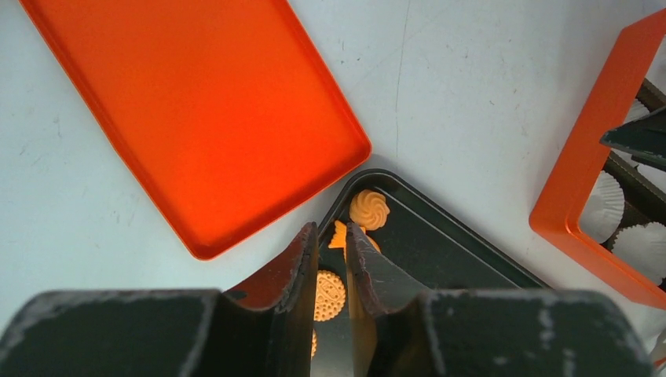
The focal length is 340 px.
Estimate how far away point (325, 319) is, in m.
0.331
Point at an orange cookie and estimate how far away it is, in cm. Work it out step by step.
Pixel: (331, 294)
Opposite edges: (328, 319), (332, 273)
Apparent size = sqrt((332 - 328)^2 + (319 - 273)^2) = 46 px
True size: about 4.6 cm
Distance from the camera = focal length * true size / apparent size = 340 * 4.6 / 46 = 34.0 cm
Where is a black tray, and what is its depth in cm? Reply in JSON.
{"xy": [426, 241], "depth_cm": 36.7}
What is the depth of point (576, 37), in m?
0.429
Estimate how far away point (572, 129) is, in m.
0.420
